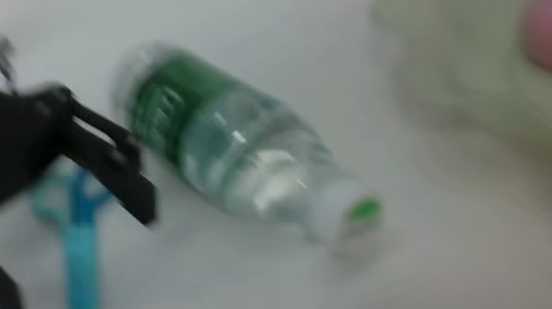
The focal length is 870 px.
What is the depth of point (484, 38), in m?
0.49
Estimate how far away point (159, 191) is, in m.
0.49
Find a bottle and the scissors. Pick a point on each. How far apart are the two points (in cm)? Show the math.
Bottle: pixel (244, 146), depth ≈ 41.8 cm
Scissors: pixel (78, 275), depth ≈ 44.8 cm
Offset across the image ≈ 10.5 cm
Depth offset = 44.8 − 41.8 = 3.0 cm
Straight-line distance = √(offset across the image² + depth offset²) = √(10.5² + 3.0²) = 10.9 cm
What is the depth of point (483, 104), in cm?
42.2
